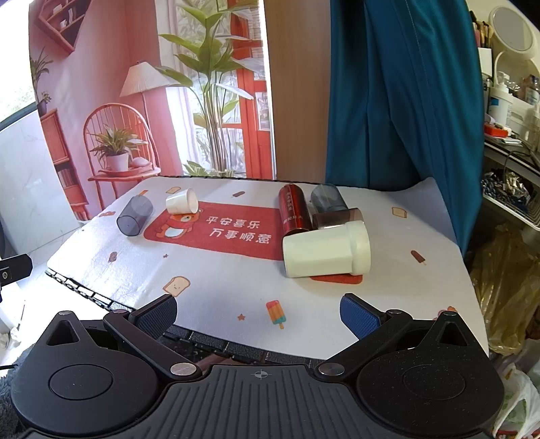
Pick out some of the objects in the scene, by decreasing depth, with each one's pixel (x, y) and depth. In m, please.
- white paper cup: [185, 201]; 0.592 m
- gray transparent cup: [131, 221]; 0.543 m
- gray transparent cup: [325, 197]; 0.531 m
- red metal can: [295, 216]; 0.477 m
- teal curtain: [406, 108]; 0.416 m
- white paper cup: [345, 248]; 0.371 m

